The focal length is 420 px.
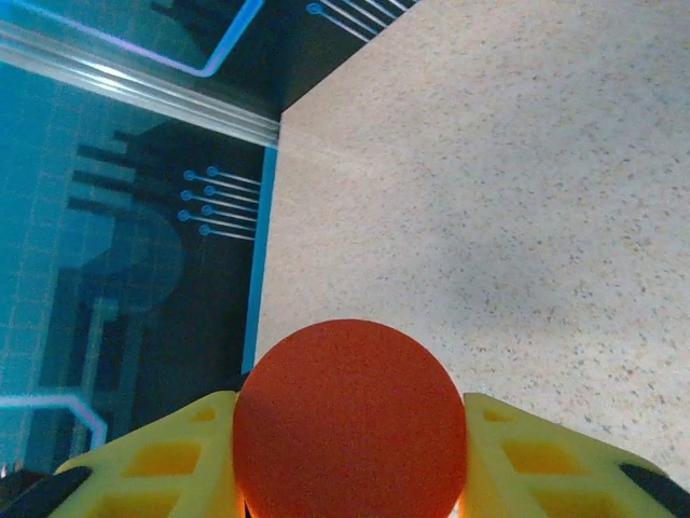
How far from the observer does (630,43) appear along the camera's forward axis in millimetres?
282

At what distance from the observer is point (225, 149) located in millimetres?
788

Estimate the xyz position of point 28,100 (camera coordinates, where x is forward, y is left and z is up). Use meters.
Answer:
(0.618, 0.471, 0.240)

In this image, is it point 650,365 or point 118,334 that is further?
point 118,334

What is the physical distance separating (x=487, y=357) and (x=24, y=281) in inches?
24.90

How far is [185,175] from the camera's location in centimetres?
74.1

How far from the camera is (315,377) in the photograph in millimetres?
88

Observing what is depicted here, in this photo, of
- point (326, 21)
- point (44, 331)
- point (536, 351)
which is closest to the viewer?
point (536, 351)

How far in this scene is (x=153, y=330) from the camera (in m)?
0.688

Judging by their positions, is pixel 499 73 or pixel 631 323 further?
pixel 499 73

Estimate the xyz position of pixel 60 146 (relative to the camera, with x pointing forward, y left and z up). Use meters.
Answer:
(0.636, 0.435, 0.178)

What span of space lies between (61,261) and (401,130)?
0.531m

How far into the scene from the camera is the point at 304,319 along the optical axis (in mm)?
587

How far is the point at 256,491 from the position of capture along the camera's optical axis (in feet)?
0.213

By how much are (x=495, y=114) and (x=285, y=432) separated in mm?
358

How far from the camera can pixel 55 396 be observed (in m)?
0.606

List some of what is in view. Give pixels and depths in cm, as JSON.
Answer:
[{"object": "round orange cap", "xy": [349, 417], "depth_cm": 8.3}]

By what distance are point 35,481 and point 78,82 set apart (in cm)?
70.9
